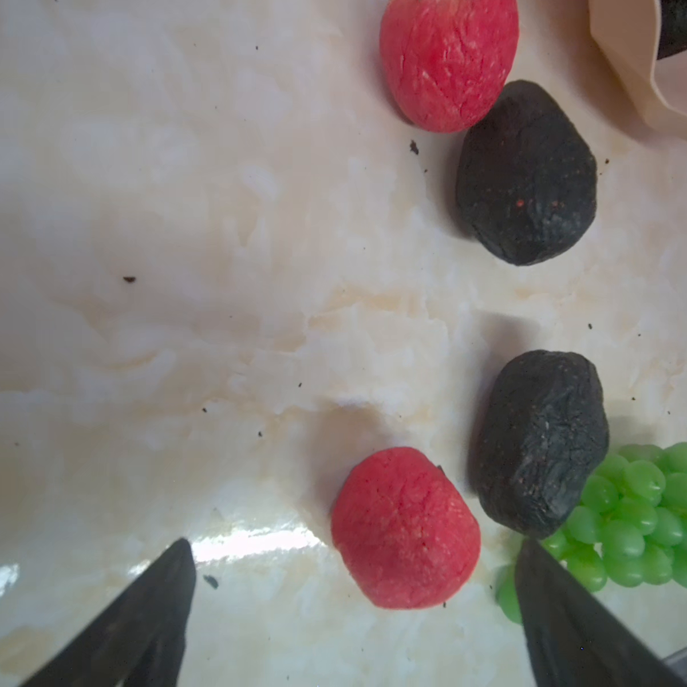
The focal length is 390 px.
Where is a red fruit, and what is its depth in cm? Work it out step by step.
Position in the image: (406, 530)
Endpoints: (347, 567), (459, 494)
Apparent size = √((459 - 347)² + (567 - 494)²) = 134 px
Actual size ≈ 4.8 cm
Distance from the camera = focal length · actual size / apparent size = 390 · 4.8 / 134 = 14.0 cm
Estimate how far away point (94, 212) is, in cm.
13.1
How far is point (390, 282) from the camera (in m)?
0.184
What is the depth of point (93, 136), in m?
0.131
